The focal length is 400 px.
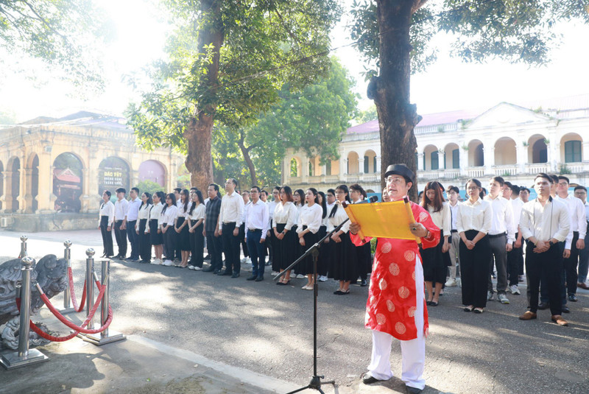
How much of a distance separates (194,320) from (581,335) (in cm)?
479

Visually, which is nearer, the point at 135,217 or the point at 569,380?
the point at 569,380

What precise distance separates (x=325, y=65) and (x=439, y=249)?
9725 mm

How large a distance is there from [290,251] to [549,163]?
2735 centimetres

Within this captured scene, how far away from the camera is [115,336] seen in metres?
4.58

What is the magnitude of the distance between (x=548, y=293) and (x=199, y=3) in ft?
36.7

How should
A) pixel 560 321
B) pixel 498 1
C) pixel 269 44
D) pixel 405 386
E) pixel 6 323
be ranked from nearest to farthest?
1. pixel 405 386
2. pixel 6 323
3. pixel 560 321
4. pixel 498 1
5. pixel 269 44

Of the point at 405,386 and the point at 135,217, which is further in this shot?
the point at 135,217

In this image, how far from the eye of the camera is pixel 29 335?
425 cm

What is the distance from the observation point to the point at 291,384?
3.46 meters

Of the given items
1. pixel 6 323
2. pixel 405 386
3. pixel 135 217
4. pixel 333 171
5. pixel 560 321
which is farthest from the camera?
pixel 333 171

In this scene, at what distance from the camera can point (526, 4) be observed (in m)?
9.31

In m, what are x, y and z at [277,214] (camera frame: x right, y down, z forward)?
(-0.36, 0.37, 8.30)

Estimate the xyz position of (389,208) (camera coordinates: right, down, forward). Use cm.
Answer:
(74, 9, 315)

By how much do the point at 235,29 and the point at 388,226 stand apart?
1067 cm

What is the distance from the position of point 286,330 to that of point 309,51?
36.8 ft

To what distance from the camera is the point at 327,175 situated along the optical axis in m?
39.0

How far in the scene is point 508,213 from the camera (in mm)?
6805

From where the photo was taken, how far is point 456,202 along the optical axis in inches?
309

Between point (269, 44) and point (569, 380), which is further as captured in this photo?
point (269, 44)

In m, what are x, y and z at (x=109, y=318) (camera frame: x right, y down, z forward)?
(-2.09, 1.37, 4.53)

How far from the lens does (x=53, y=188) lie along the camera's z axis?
24.2 metres

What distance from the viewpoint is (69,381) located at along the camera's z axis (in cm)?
351
